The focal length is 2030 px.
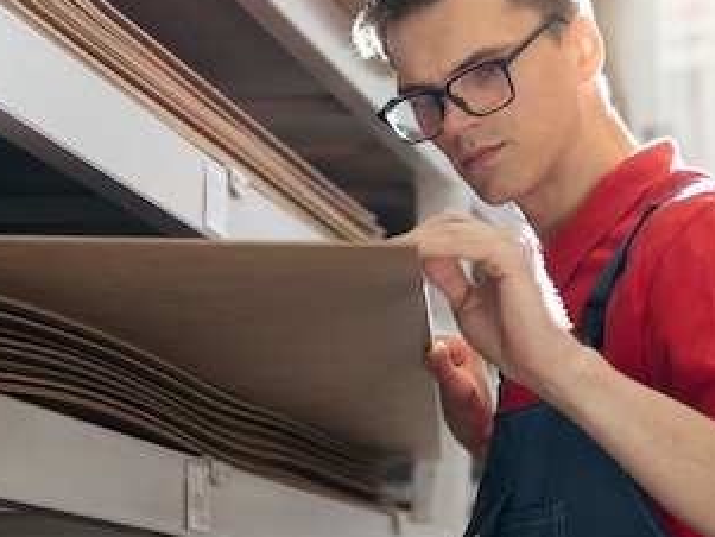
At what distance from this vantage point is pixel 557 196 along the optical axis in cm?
176

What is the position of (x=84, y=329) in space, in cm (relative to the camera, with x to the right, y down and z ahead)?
(-19, 4, 143)

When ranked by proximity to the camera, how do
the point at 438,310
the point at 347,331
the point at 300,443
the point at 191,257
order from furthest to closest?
the point at 438,310
the point at 300,443
the point at 347,331
the point at 191,257

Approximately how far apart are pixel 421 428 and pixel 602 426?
0.70 meters

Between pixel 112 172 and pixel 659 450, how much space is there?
0.45m

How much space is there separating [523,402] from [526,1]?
34cm

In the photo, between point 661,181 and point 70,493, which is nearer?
point 70,493

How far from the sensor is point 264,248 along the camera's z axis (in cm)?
130

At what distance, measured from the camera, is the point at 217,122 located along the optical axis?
178 cm

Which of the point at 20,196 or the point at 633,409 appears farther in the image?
the point at 20,196

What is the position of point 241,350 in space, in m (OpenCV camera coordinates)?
(-0.09, 0.07, 1.65)

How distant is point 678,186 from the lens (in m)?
1.66

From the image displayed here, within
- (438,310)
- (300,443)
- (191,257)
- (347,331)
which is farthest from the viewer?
(438,310)

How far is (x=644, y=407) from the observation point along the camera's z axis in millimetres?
1369

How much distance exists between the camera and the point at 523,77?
5.51 feet

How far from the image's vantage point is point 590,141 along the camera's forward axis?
175 centimetres

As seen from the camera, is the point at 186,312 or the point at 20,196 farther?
the point at 20,196

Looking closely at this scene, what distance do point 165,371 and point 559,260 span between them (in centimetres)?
35

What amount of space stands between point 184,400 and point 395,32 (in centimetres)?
36

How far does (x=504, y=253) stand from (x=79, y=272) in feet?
0.96

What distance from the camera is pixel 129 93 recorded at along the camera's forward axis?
158 centimetres

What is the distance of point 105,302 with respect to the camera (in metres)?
1.44

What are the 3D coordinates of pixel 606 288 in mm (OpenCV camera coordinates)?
(192, 15, 1556)
